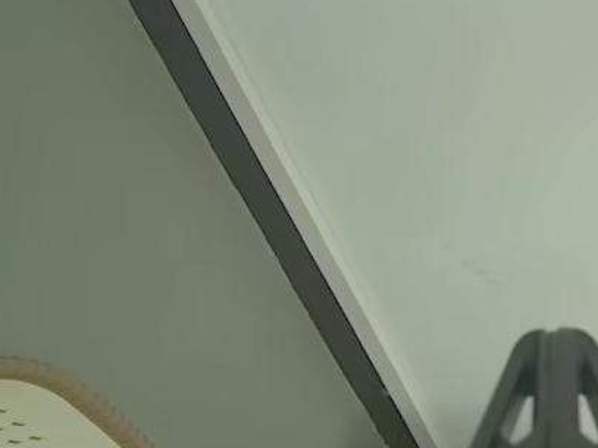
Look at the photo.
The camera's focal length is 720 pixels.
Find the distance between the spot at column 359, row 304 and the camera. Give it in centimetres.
75.3 centimetres
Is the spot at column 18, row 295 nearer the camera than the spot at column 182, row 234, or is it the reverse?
the spot at column 18, row 295
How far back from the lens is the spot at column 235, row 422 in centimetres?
72.9 centimetres
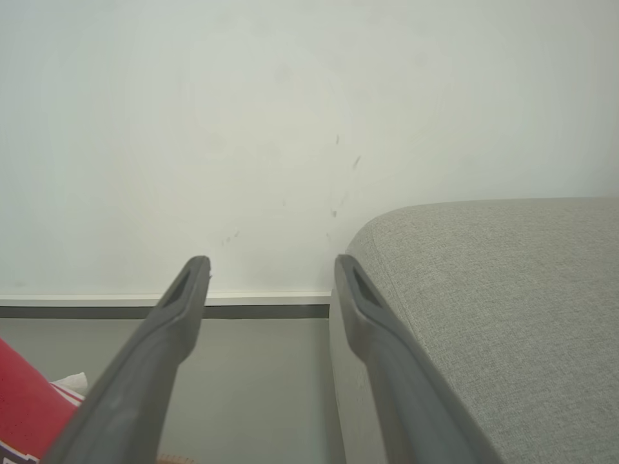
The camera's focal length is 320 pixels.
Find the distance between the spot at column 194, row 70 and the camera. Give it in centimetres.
44.5 centimetres
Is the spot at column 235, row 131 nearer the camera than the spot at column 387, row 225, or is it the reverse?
the spot at column 387, row 225
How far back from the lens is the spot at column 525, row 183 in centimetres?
54.3 centimetres
